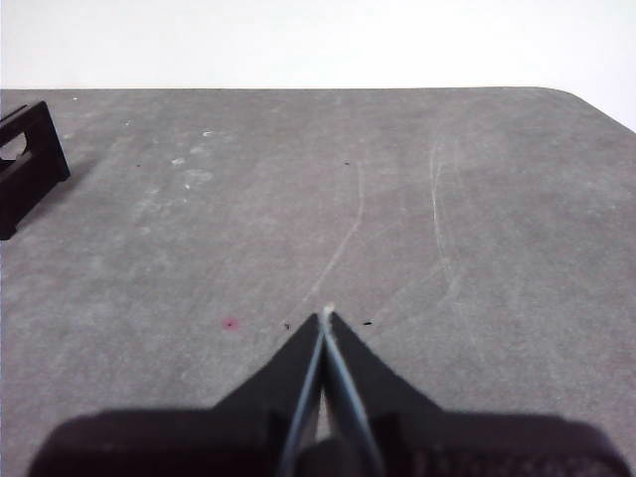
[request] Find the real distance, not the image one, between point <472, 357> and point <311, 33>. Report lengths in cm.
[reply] 54.8
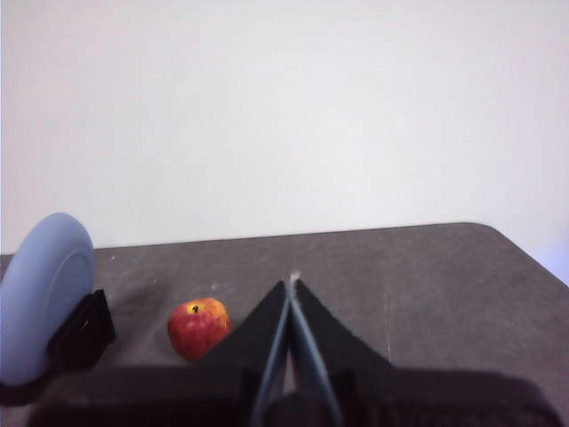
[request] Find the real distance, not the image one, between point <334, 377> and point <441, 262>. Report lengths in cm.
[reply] 66.0
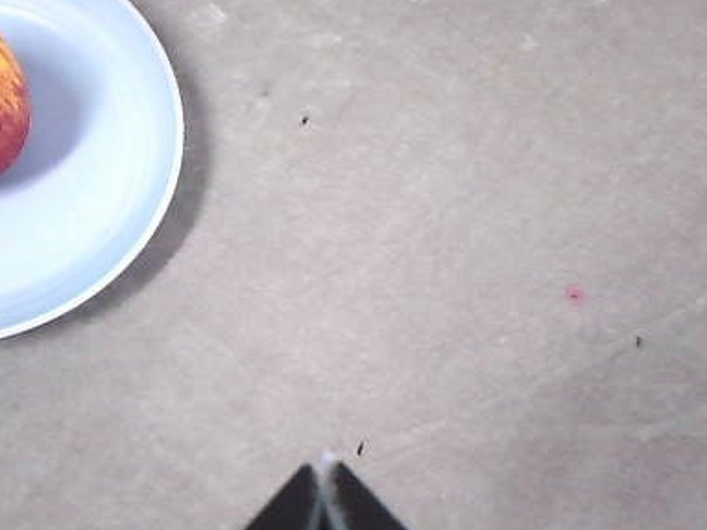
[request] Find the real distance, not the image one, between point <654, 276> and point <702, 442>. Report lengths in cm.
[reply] 8.4
